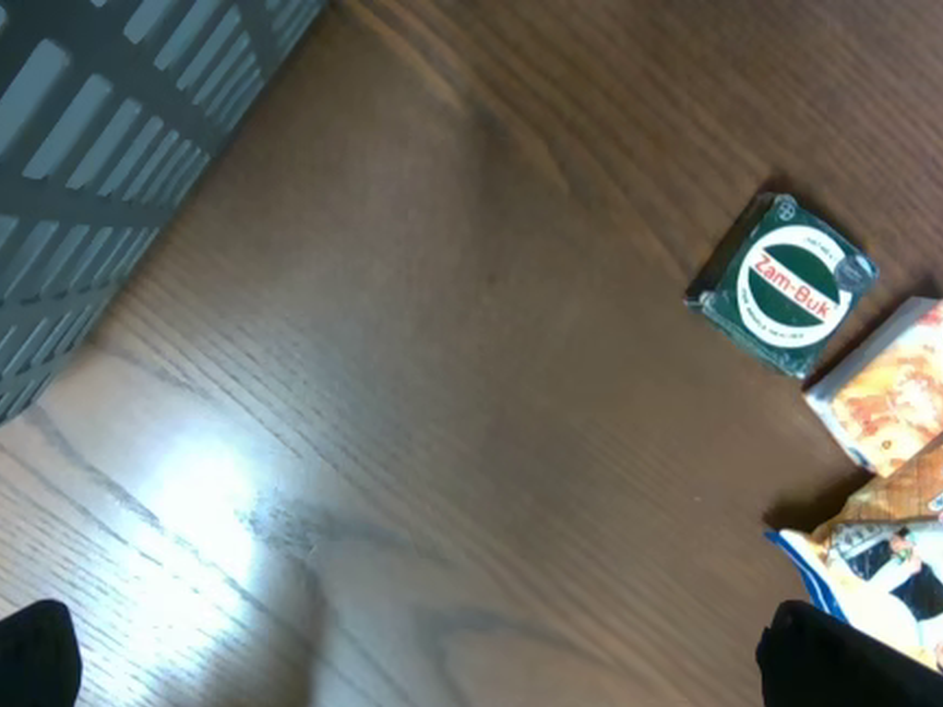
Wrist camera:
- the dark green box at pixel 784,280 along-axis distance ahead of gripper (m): 0.25
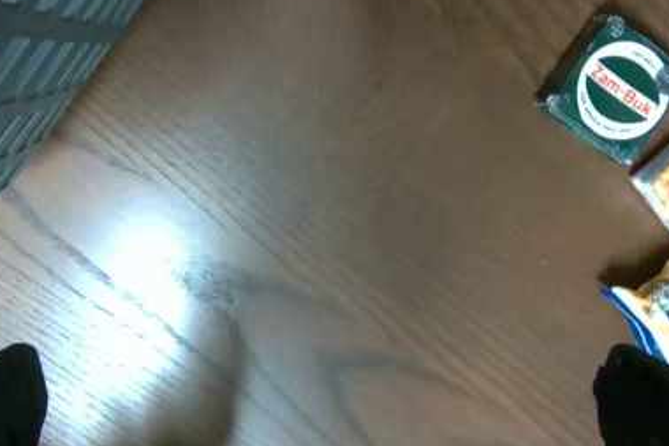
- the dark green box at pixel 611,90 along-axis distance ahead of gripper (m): 0.25
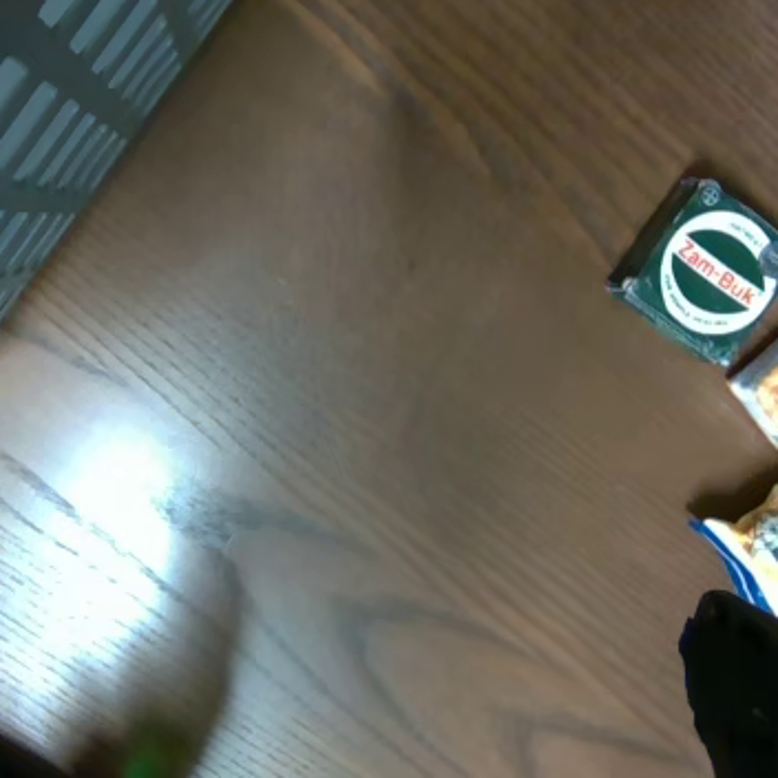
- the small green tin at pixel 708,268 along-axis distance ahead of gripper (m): 0.24
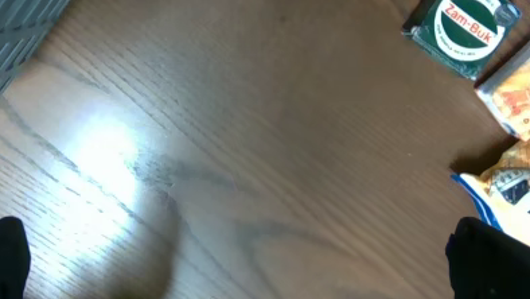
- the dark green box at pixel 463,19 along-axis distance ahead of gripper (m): 0.25
